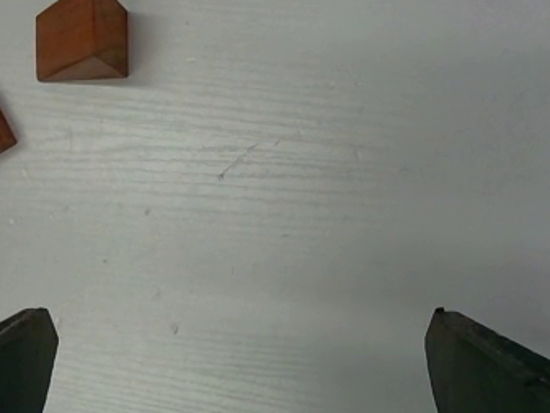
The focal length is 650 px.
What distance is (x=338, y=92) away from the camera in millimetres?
268

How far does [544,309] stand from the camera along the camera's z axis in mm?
260

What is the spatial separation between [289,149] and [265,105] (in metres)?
0.021

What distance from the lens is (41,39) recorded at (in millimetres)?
269

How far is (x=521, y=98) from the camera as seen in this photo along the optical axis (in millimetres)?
263

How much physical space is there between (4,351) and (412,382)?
0.613ft

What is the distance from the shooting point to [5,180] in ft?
0.911

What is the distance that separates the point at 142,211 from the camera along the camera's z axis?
0.273 metres

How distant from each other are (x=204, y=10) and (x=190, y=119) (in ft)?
0.152

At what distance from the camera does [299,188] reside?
26.8 cm

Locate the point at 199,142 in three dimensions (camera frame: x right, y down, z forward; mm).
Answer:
(-32, -27, 272)

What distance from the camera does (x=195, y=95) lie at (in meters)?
0.273

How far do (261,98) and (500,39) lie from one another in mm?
98

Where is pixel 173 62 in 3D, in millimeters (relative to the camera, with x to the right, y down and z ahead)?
(-43, -61, 274)

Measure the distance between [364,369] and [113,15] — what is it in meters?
0.175

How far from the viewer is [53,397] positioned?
0.899 ft

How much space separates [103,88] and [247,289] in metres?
0.106

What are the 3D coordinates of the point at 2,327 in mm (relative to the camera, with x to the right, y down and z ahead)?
(-55, 24, 126)
